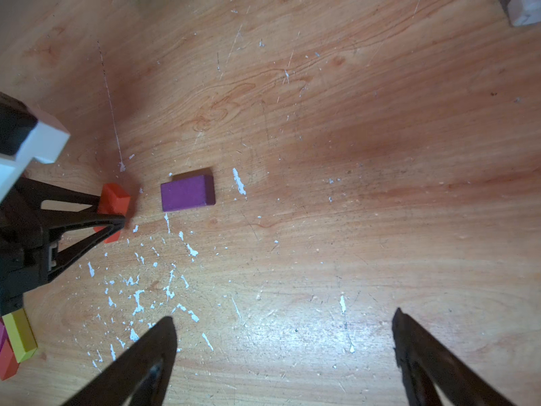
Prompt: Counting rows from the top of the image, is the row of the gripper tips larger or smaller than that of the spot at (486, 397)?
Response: Smaller.

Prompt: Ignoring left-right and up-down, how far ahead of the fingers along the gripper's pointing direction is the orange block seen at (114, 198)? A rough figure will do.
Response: 17 cm.

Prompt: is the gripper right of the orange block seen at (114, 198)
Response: Yes.

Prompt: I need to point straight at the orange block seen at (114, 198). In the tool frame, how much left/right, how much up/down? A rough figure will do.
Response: Left 20 cm and down 3 cm.

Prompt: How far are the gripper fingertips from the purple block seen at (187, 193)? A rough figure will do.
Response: 18 cm.

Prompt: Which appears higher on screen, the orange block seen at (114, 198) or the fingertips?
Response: The orange block seen at (114, 198).

